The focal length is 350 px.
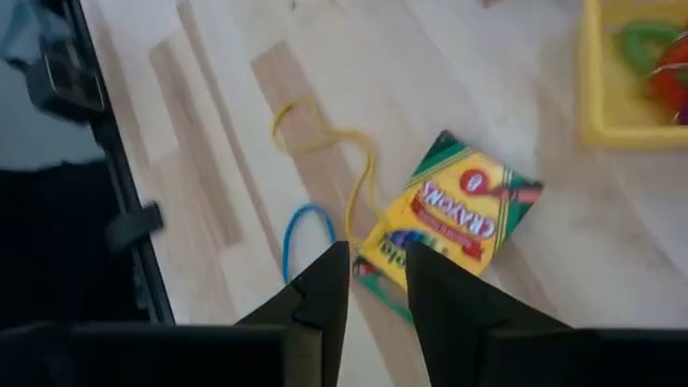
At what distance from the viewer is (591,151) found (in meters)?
0.215

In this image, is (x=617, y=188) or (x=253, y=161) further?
(x=253, y=161)

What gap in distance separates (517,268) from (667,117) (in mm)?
124

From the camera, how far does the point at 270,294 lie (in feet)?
0.836

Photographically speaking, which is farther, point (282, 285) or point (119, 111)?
point (119, 111)

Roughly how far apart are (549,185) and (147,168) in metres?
0.316

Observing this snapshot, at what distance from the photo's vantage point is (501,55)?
9.45 inches

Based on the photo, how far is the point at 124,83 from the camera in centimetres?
33.1

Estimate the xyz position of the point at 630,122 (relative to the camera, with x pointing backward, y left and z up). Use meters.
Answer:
(-0.210, -0.174, 0.044)

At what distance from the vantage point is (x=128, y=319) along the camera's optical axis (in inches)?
11.17

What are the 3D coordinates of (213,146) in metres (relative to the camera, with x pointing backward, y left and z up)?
(-0.291, 0.110, 0.040)

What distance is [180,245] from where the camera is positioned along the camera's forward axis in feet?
0.929

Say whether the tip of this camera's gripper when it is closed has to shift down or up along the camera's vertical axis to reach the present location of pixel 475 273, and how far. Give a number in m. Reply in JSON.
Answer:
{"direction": "down", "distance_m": 0.029}

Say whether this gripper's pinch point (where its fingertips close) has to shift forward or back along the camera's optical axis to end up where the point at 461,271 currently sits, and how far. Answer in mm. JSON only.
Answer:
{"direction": "back", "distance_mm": 27}

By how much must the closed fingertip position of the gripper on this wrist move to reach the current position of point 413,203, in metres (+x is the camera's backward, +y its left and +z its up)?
(-0.115, -0.034, 0.013)

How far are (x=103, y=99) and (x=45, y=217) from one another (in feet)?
0.401

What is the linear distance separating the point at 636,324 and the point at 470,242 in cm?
10.0

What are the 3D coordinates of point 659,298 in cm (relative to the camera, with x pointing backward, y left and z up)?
(-19.3, -17.6, -5.8)

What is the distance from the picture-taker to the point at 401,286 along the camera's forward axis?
0.728 feet

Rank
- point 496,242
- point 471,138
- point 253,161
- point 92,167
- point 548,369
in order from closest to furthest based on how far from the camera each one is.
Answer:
1. point 548,369
2. point 496,242
3. point 471,138
4. point 253,161
5. point 92,167

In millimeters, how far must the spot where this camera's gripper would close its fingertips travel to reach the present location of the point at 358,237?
136

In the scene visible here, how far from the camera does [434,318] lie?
0.259 feet

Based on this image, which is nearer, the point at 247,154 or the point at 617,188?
the point at 617,188

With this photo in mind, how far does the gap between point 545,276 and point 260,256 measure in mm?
192

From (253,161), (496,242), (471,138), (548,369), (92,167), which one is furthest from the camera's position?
(92,167)

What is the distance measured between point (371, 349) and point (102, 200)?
26.7 cm

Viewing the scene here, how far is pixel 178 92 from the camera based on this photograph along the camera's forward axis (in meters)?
0.311
